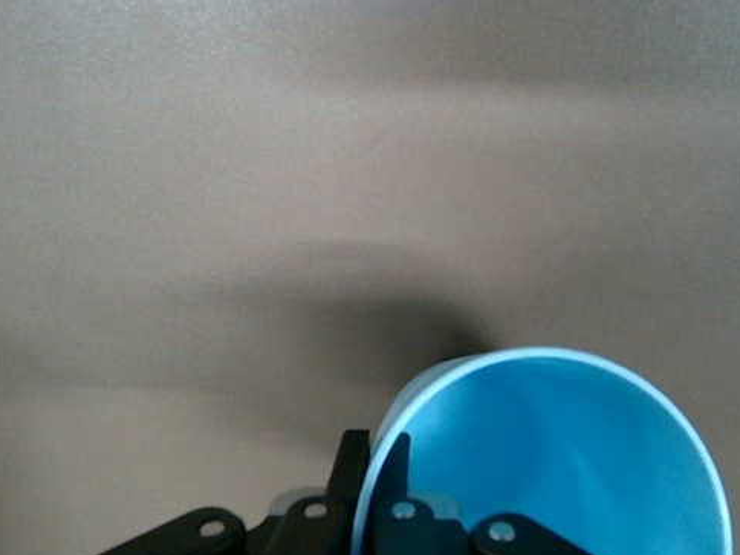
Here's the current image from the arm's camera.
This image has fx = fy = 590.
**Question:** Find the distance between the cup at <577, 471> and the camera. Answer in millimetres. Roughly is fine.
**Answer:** ~173 mm

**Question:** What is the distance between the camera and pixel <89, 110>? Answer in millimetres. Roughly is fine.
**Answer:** ~165 mm

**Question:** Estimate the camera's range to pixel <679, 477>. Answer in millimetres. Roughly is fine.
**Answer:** ~135 mm

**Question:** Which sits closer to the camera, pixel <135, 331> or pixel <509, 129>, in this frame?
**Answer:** pixel <509, 129>

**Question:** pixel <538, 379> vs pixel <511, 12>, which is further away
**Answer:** pixel <538, 379>

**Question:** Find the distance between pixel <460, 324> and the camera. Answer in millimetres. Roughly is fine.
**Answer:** ~183 mm

